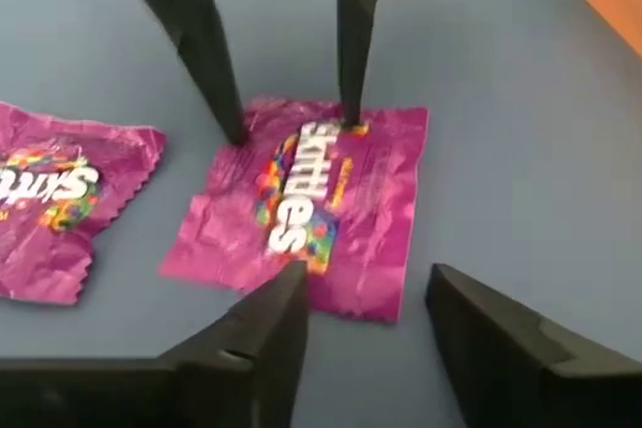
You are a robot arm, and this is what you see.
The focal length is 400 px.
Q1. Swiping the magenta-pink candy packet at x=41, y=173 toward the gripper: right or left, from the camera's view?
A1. Right

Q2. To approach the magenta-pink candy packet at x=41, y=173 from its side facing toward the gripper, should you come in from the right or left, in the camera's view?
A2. Right

